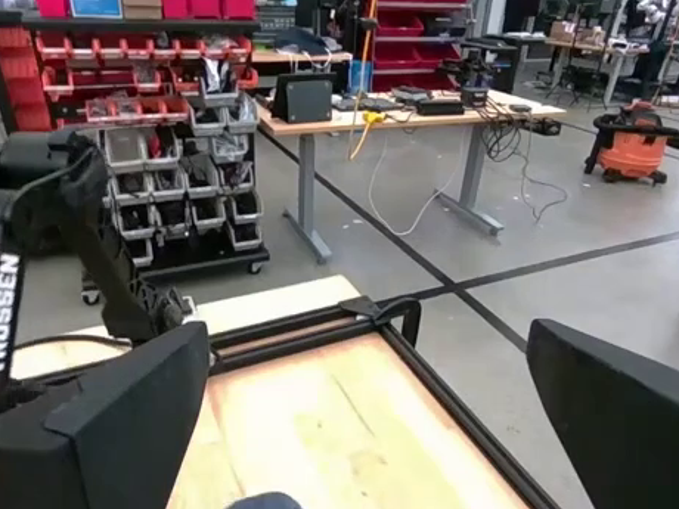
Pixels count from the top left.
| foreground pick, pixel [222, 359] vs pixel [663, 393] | Pixel [663, 393] |
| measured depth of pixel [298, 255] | 2.69 meters |
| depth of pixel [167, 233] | 2.22 meters |
